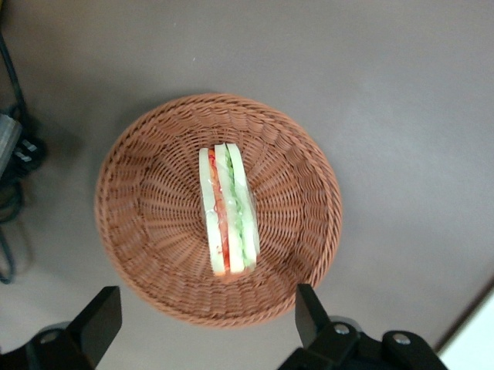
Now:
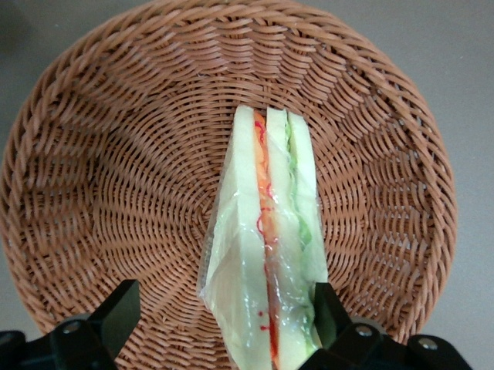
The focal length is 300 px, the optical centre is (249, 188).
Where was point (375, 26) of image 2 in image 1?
[264, 74]
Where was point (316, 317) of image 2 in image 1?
on the gripper
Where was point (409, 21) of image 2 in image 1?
[283, 65]
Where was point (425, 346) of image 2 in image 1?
on the gripper
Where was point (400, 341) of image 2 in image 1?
on the gripper
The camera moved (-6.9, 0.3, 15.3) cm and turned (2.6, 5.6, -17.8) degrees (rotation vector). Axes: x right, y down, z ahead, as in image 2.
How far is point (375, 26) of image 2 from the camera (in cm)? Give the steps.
Match in image 1: (264, 74)
Lens distortion: small
Without the rotation = (264, 74) rotated by (-2.6, -5.6, 17.8) degrees = (266, 95)
Parallax in x = 266 - 375 = -109 px
Pixels from centre = 266 - 249 = 17 px
Depth = (focal length * move right - pixels from centre * move ahead) / parallax = (300 * (-6.9) - 17 * 15.3) / (-109) = (-2070 - 260.1) / (-109) = -2330.1 / (-109) = 21.4 cm
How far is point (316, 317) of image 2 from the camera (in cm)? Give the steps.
Match in image 1: it moves with the camera, so can't triangulate
Depth ≈ 11.5 cm
